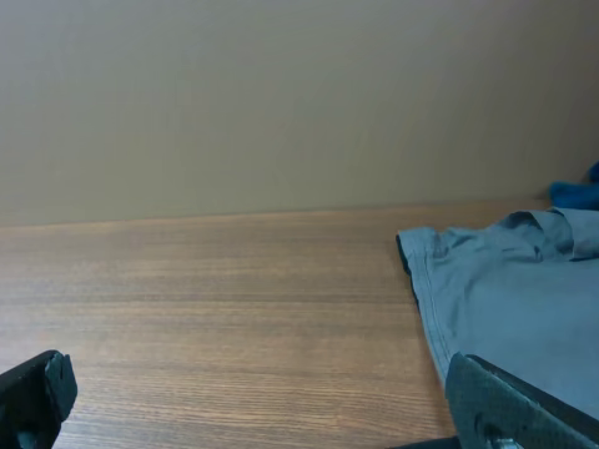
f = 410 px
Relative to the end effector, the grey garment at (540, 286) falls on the right.
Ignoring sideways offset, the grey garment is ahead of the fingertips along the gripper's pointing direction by 25.1 centimeters.
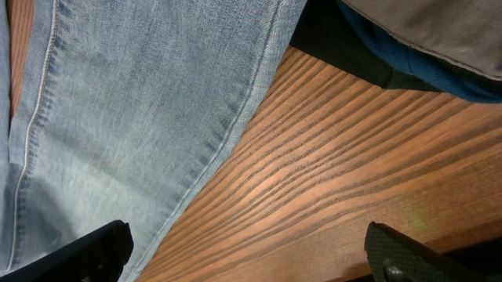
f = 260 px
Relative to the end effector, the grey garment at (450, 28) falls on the right.
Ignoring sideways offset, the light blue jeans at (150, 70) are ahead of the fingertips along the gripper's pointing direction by 10.9 centimeters.
